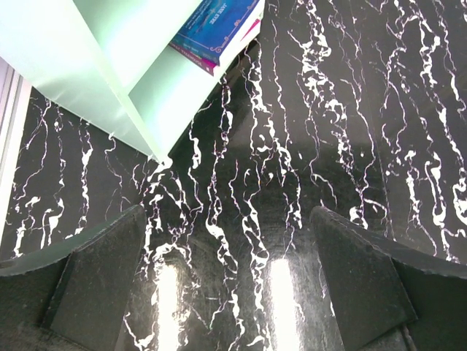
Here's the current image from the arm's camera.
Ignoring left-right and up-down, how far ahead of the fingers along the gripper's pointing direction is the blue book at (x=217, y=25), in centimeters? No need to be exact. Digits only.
40
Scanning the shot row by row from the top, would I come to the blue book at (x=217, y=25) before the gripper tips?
yes
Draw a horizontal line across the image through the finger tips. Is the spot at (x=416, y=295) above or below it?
below
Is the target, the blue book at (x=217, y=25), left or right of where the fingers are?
left
